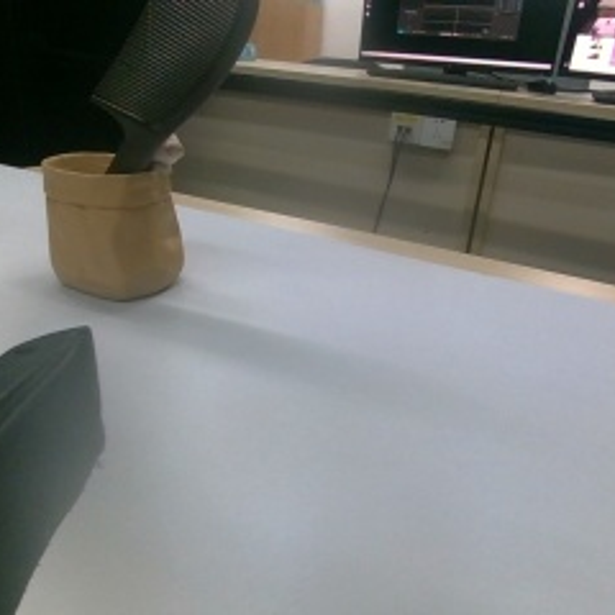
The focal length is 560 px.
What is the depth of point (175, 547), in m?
0.187
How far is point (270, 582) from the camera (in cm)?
17.8
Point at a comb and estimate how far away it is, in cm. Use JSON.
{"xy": [178, 55], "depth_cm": 29.0}
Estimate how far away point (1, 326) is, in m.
0.309
